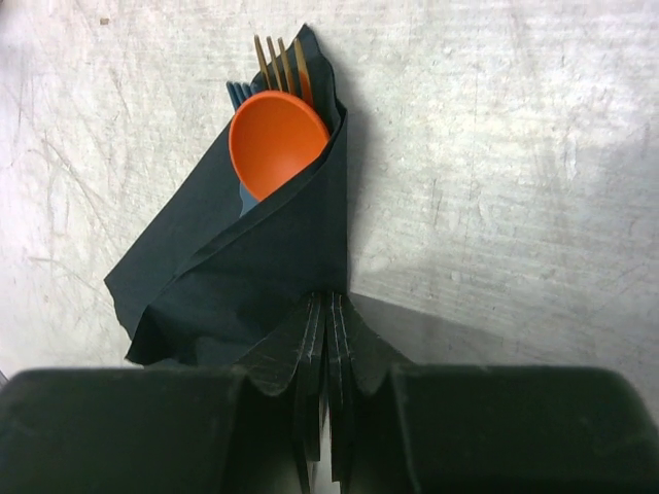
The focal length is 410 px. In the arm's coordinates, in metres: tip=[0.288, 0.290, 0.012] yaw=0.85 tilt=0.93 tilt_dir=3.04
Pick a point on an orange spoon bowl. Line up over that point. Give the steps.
Orange spoon bowl: pixel (278, 134)
Spot straight below the gripper: (331, 292)
Offset right in the image ≈ -0.015 m
Offset up in the image ≈ 0.059 m
Image right, in the arm's axes = (cos(yaw), sin(yaw)) = (cos(0.85), sin(0.85)) = (0.660, 0.751)
Image up, in the arm's axes = (-sin(yaw), cos(yaw)) = (-0.751, 0.660)
Move = offset right × image right + offset up × image up = -0.015 × (0.660, 0.751) + 0.059 × (-0.751, 0.660) = (-0.054, 0.028) m
Goal = tip + move = (0.288, 0.290) + (-0.054, 0.028) = (0.234, 0.318) m
Length of the move = √((-0.054)² + 0.028²) = 0.061 m
Lined up before the move (within 0.02 m)? 0.061 ≥ 0.02, so no
